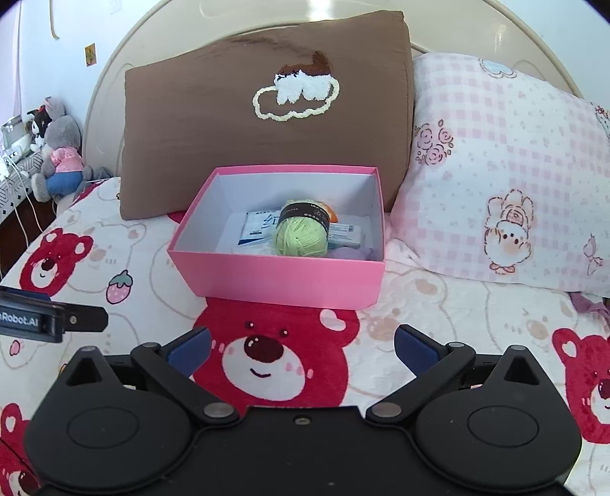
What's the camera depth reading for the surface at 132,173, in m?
about 0.529 meters
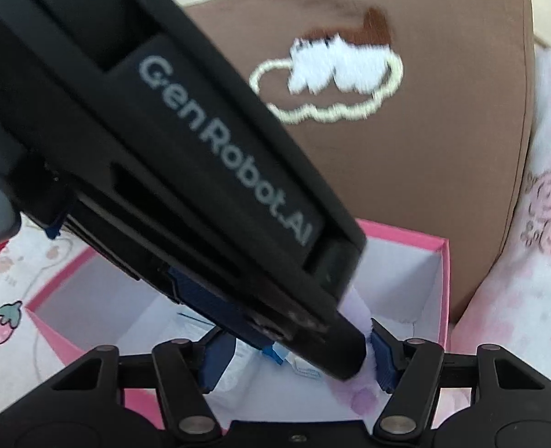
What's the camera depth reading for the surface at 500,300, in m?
about 0.229 meters
